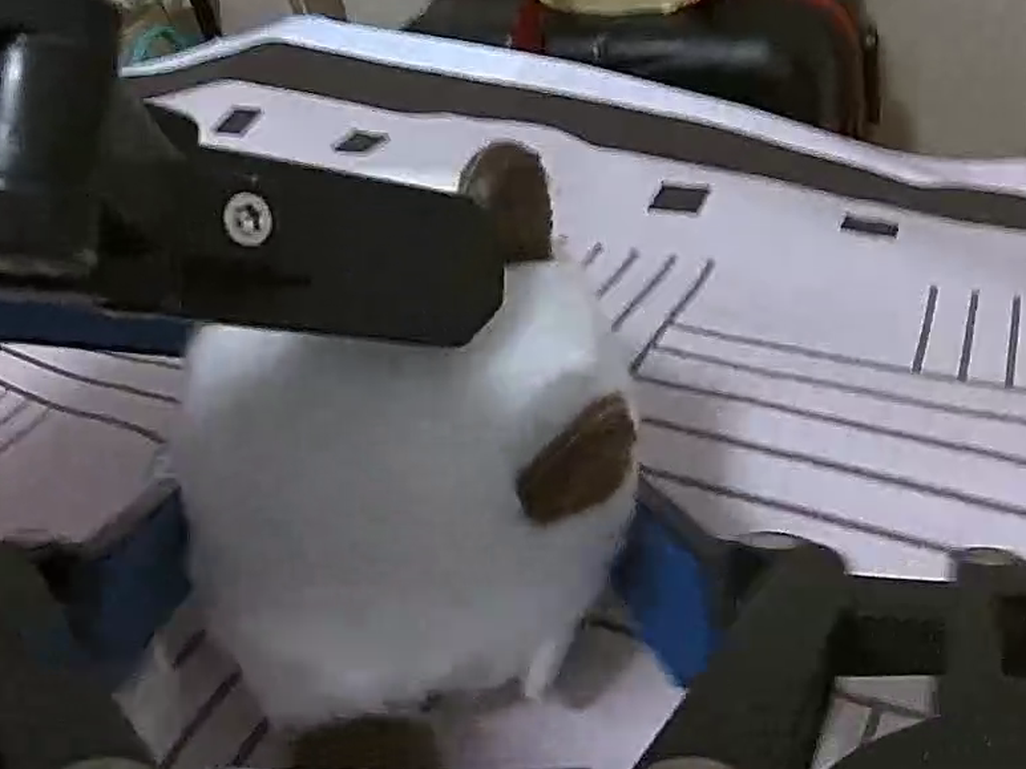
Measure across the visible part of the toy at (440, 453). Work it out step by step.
True size ≈ 6.2 cm
Edge pixels: (190, 562), (629, 372)
Size in pixels = √((629 − 190)² + (562 − 372)²) = 478 px
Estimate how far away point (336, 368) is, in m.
0.116
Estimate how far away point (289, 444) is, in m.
0.116
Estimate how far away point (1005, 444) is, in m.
0.158
